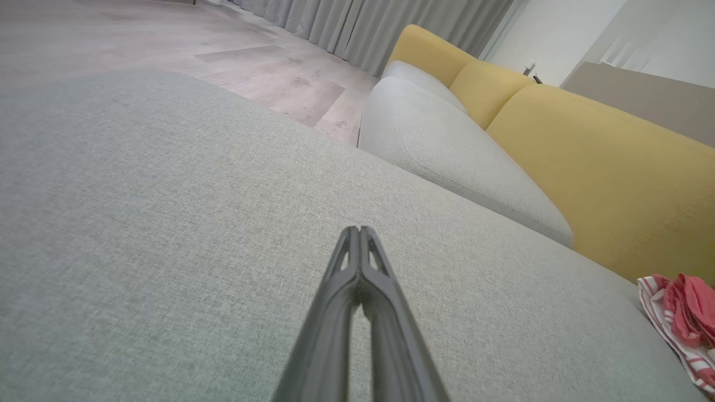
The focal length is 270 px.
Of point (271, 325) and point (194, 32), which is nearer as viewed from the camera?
point (271, 325)

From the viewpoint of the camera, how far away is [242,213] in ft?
0.634

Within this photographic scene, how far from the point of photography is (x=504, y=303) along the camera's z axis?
0.238 m

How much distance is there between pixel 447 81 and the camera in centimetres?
252.2

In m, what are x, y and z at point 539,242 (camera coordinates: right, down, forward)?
(0.275, 0.045, 0.405)

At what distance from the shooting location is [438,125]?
31.86 inches

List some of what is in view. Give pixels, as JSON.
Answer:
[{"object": "garment", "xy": [681, 318]}]

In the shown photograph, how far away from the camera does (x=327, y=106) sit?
1.667m

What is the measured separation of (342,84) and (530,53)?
1.490m

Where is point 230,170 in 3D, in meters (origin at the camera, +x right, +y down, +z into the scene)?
(-0.104, -0.035, 0.224)

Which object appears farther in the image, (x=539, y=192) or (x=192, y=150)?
(x=539, y=192)

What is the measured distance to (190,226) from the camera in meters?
0.168

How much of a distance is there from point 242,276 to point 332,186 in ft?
0.439

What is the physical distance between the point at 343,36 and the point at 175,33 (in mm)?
2138

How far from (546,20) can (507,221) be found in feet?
8.197

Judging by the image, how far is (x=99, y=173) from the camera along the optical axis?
0.559 feet

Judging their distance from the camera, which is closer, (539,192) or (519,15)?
(539,192)

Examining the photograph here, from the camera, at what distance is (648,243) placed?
1.990 feet
